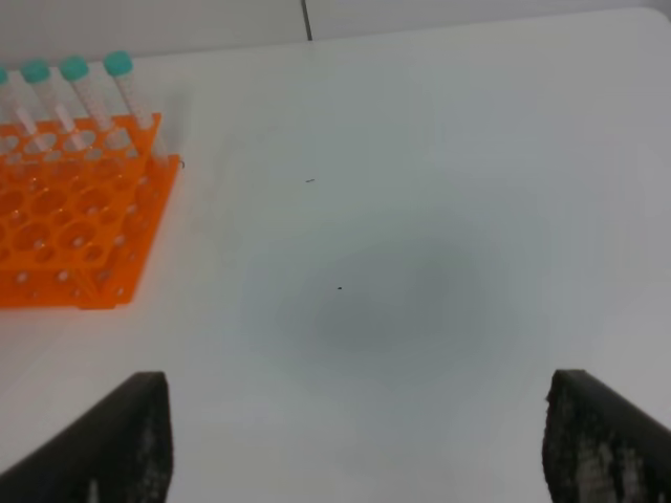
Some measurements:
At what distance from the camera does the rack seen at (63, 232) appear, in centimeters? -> 46.6 centimeters.
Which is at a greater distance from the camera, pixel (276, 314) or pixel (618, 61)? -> Pixel (618, 61).
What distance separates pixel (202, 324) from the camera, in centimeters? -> 46.4 centimeters.
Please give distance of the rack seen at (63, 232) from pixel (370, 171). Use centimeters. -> 25.1 centimeters.
